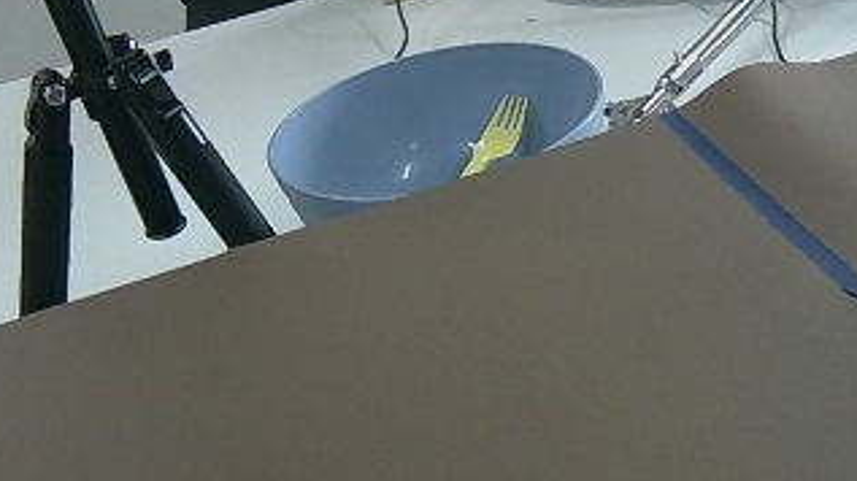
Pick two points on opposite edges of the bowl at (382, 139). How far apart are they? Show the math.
True size ~ 19.1 cm
Edges: (274, 170), (589, 65)
Size in pixels = sqrt((589 - 274)**2 + (170 - 65)**2) = 332 px
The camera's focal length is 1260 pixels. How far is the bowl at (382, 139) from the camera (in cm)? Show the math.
Distance from the camera = focal length * true size / size in pixels = 1260 * 19.1 / 332 = 72.5 cm
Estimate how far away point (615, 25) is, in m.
1.02
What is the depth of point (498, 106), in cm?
78.7
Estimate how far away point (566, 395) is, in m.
0.47
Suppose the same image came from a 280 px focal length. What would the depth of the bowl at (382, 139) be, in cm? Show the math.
Distance from the camera = focal length * true size / size in pixels = 280 * 19.1 / 332 = 16.1 cm
